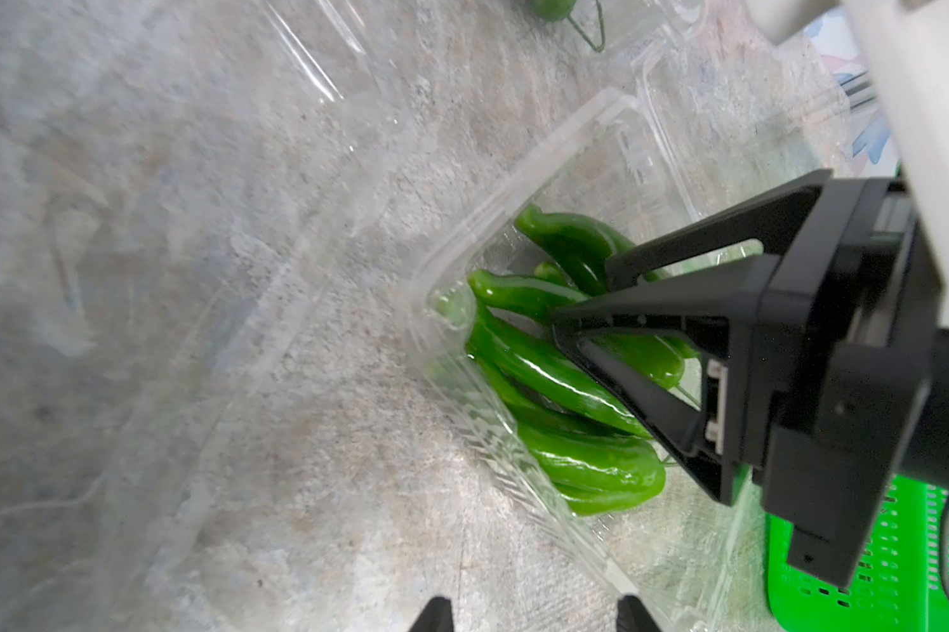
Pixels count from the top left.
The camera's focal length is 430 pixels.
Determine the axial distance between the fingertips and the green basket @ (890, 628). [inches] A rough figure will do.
4 inches
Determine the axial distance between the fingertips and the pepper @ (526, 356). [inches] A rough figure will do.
3 inches
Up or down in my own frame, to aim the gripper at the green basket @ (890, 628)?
Down
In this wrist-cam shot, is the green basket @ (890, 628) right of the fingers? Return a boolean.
True
